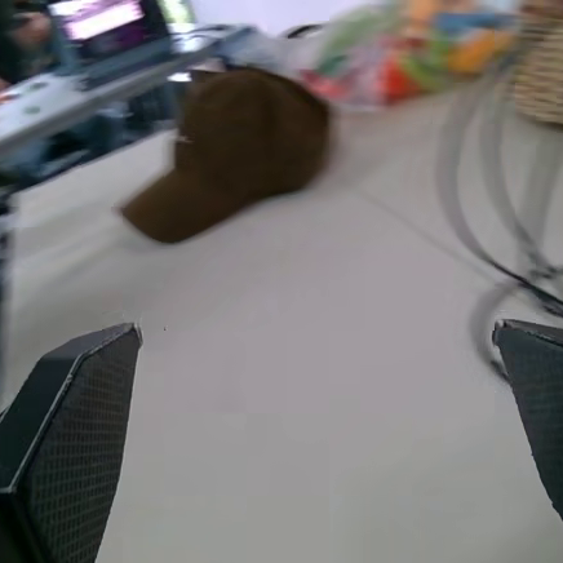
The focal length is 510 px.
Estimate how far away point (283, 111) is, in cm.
52.8
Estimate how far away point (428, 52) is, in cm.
60.3
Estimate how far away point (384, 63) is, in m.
0.613
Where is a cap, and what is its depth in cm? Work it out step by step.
Location: (253, 134)
Endpoints: (195, 234), (286, 79)
Span in pixels = sqrt((286 - 195)^2 + (234 - 79)^2) = 180 px
Actual span: about 19.0 cm
Distance = focal length * actual span / span in pixels = 510 * 19.0 / 180 = 53.8 cm
